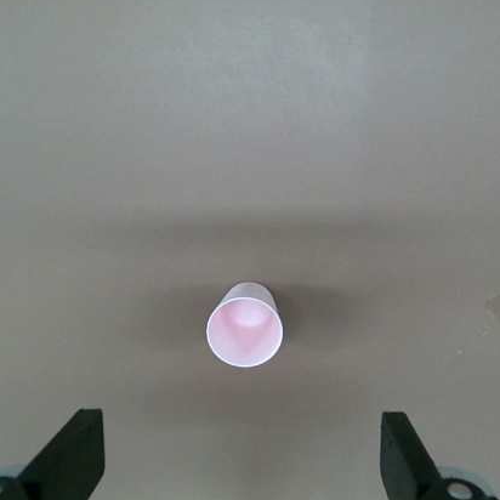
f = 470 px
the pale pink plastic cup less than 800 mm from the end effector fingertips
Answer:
yes
